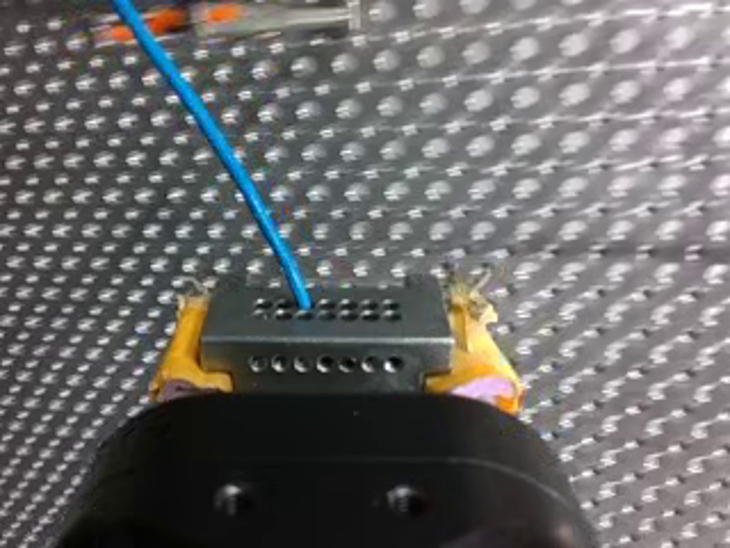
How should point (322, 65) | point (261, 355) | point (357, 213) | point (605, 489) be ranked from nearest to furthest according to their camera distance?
point (261, 355) → point (322, 65) → point (357, 213) → point (605, 489)

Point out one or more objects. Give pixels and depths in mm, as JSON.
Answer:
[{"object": "connector", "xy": [322, 320], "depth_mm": 122}]

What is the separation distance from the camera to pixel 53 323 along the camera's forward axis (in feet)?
1.378

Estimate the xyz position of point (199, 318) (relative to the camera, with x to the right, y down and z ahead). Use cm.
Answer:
(-3.2, 0.9, 12.9)

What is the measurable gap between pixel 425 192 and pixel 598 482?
0.584 ft

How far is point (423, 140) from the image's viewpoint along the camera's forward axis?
1.057ft

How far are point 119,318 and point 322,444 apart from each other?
0.357 m

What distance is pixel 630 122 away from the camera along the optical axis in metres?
0.299

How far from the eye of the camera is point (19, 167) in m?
0.383

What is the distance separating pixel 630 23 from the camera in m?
0.285

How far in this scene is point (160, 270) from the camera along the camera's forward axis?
38.4 centimetres

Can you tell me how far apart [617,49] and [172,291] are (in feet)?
0.845

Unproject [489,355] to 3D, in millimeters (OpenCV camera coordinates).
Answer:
(22, 14, 124)

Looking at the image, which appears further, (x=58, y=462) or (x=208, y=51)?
(x=58, y=462)

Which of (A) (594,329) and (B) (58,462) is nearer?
(A) (594,329)

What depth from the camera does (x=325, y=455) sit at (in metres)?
0.077

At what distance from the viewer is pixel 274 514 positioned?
0.070 meters

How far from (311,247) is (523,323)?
11.4 centimetres
